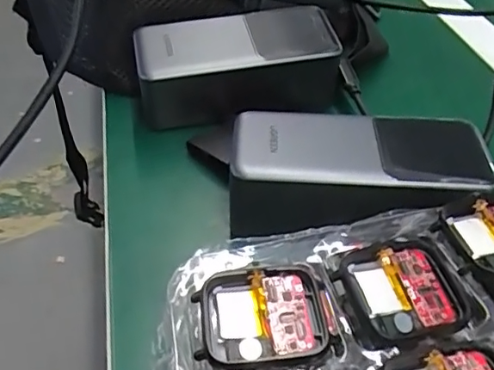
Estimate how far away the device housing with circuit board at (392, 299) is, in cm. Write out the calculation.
Endpoints: (343, 309), (455, 275)
Physical size: about 4.4 cm
Apparent size = sqrt((455 - 343)^2 + (309 - 275)^2) = 117 px
Focal length: about 540 px
Depth = focal length * physical size / apparent size = 540 * 4.4 / 117 = 20.3 cm
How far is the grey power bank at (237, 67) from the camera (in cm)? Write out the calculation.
Endpoints: (137, 76), (342, 51)
Physical size: about 13.8 cm
Apparent size = sqrt((342 - 137)^2 + (76 - 51)^2) = 207 px
Depth = focal length * physical size / apparent size = 540 * 13.8 / 207 = 36.0 cm
